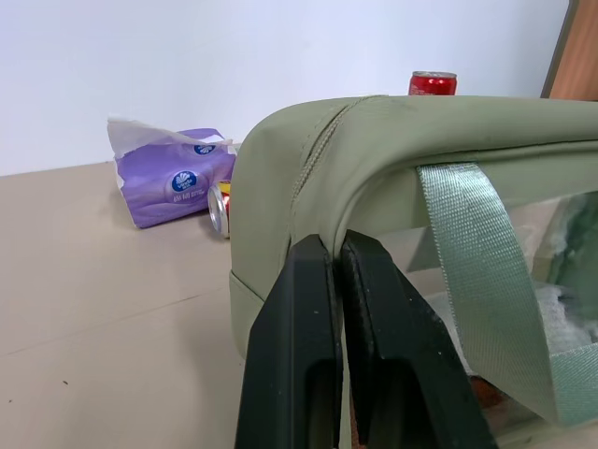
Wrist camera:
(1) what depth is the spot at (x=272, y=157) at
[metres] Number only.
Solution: 0.138
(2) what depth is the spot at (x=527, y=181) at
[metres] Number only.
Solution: 0.121
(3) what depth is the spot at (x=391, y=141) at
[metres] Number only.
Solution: 0.104
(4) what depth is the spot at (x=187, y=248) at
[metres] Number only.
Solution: 0.351
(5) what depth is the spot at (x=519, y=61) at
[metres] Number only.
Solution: 0.953
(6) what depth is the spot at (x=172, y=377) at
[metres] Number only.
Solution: 0.223
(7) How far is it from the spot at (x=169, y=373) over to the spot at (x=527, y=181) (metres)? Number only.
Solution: 0.217
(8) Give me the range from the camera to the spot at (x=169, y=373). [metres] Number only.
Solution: 0.225
